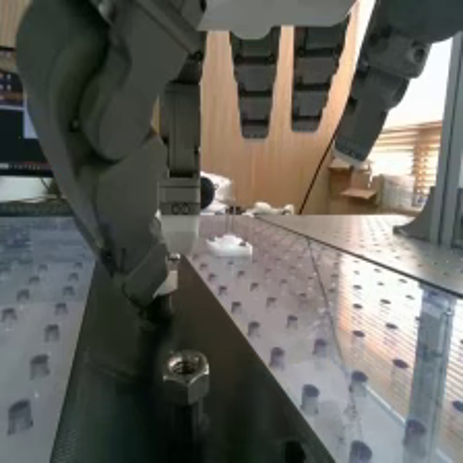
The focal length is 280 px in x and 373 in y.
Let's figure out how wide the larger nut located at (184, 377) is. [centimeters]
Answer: Around 1.2 centimeters.
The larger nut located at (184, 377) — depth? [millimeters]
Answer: Around 77 millimeters.
